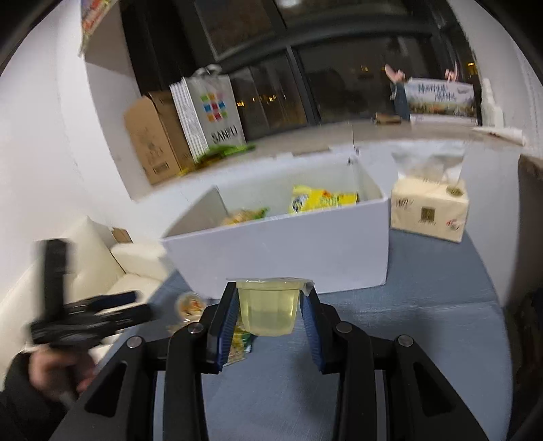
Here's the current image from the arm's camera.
Give me the depth of the point at 194,175.
About 59.6 centimetres.
How far is the point at 267,296 from me, looking through this camera?
About 12.0 centimetres.
what's the real distance the point at 313,395 to the point at 267,296
About 12.4 centimetres.
What's the spatial distance between the point at 143,260 and the point at 194,175?
About 54.4 centimetres.
Tell me the distance from the viewpoint to the point at 329,142.
About 44.6 centimetres.
